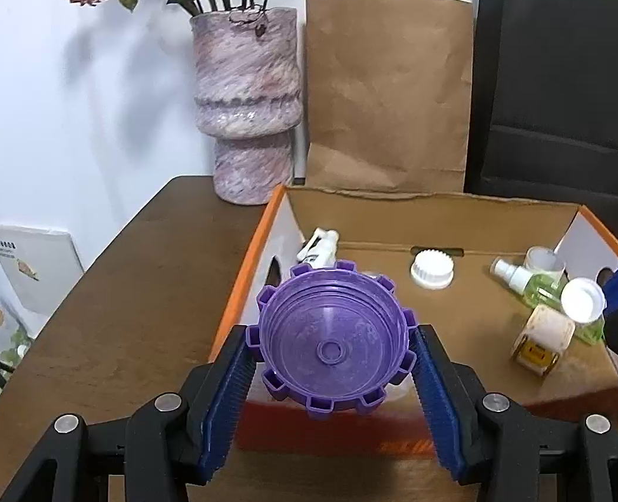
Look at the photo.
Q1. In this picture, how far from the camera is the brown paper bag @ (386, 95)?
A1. Maybe 38.6 centimetres.

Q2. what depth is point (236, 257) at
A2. Maybe 36.1 centimetres.

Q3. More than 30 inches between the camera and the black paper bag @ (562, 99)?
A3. No

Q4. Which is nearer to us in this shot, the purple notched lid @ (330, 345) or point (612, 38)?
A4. The purple notched lid @ (330, 345), it seems.

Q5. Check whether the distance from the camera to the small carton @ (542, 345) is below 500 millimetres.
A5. Yes

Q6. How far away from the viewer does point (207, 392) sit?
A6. Roughly 8.1 centimetres from the viewpoint.

